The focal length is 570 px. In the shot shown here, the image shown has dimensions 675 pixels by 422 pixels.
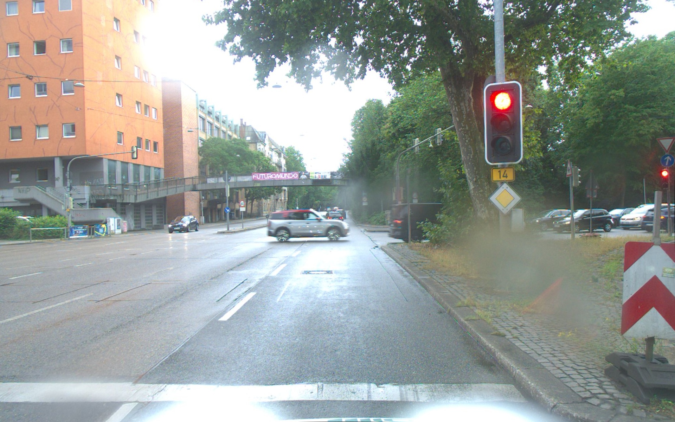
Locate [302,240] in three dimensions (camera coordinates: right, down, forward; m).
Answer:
(-2.20, 1.69, 30.86)

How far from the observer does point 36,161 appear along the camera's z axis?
58317mm

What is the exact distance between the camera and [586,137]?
60.5 m

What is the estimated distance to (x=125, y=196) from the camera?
182ft

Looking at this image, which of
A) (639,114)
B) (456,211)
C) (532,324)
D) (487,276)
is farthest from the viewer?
(639,114)

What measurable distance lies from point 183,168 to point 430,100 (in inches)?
1549

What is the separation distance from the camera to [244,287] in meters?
11.6

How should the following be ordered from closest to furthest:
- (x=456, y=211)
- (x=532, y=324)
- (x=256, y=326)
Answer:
1. (x=532, y=324)
2. (x=256, y=326)
3. (x=456, y=211)

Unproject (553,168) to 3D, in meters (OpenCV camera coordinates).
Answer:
(24.27, -4.31, 65.49)

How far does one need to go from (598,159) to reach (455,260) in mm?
54579

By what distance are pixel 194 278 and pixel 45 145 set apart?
5003 cm

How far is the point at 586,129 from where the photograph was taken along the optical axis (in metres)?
59.3

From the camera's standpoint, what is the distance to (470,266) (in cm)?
1325

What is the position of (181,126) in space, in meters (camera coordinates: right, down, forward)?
(-22.01, -10.61, 77.62)

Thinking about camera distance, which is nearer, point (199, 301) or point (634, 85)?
point (199, 301)

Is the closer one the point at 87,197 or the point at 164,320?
the point at 164,320

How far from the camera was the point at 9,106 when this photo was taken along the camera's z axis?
5623 centimetres

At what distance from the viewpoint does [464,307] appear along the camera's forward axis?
8436 mm

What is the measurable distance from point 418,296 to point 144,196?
178 feet

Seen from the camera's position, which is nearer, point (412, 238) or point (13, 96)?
point (412, 238)

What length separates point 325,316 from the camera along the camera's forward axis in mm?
8423

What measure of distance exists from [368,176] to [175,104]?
3173 cm

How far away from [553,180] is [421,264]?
54.4 metres
